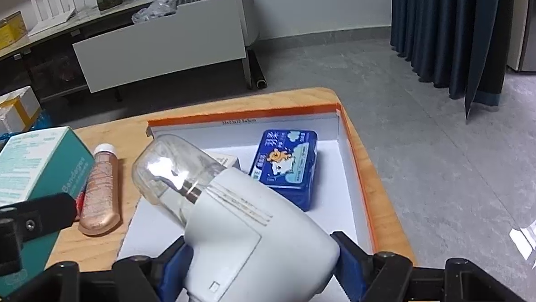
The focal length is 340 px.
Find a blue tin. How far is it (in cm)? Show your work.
Location: (287, 167)
Edges: (252, 164), (313, 171)
Apparent size = √((313 - 252)² + (171 - 164)²) = 61 px
True size ≈ 5.9 cm
Distance from the camera = focal length · true size / apparent size = 340 · 5.9 / 61 = 32.9 cm
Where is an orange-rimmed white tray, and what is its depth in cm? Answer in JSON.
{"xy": [352, 160], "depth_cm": 29.8}
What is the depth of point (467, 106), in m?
1.002
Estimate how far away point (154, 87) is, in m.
1.513
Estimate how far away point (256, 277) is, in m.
0.103
